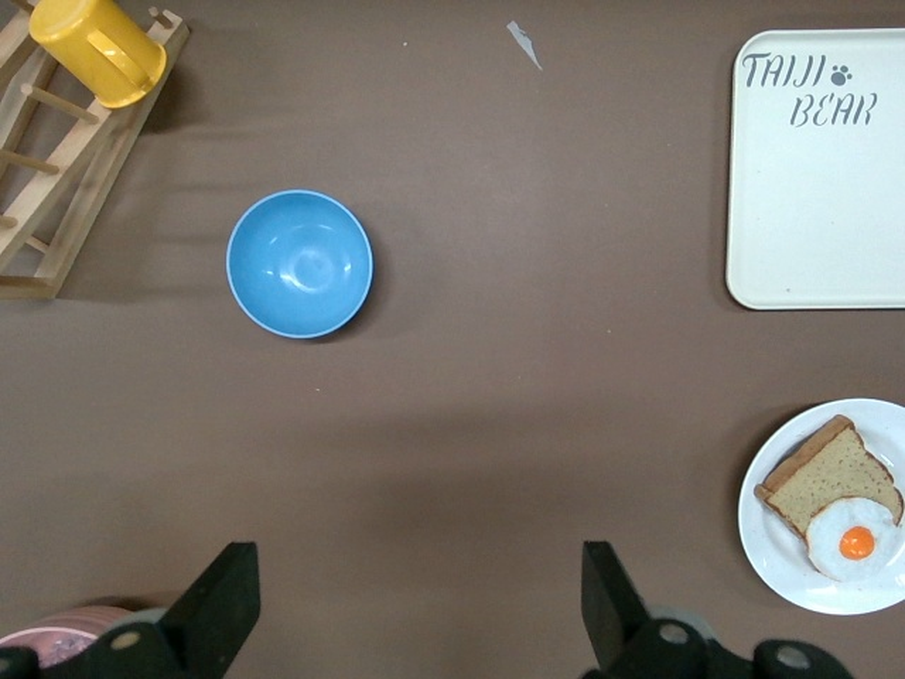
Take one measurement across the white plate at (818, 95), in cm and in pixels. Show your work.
Real span ~ 26.7 cm
Opposite edges: (815, 31), (815, 307)
Span in the image = 307 - 31 = 276 px
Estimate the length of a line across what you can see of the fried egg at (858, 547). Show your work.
Real span ~ 8.5 cm
Opposite edges: (827, 505), (877, 572)
Span in the image = sqrt((877 - 827)**2 + (572 - 505)**2) = 84 px
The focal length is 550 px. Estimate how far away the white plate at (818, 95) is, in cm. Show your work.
Depth = focal length * real span / span in the image = 550 * 26.7 / 276 = 53.2 cm
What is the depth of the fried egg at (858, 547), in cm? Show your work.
Depth = focal length * real span / span in the image = 550 * 8.5 / 84 = 55.7 cm
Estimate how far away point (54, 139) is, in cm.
54.4
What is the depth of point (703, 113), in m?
0.537
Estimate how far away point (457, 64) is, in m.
0.535
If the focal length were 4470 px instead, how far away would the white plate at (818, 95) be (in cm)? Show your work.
Depth = focal length * real span / span in the image = 4470 * 26.7 / 276 = 432.4 cm
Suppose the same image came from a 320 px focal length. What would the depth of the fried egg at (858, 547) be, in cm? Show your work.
Depth = focal length * real span / span in the image = 320 * 8.5 / 84 = 32.4 cm
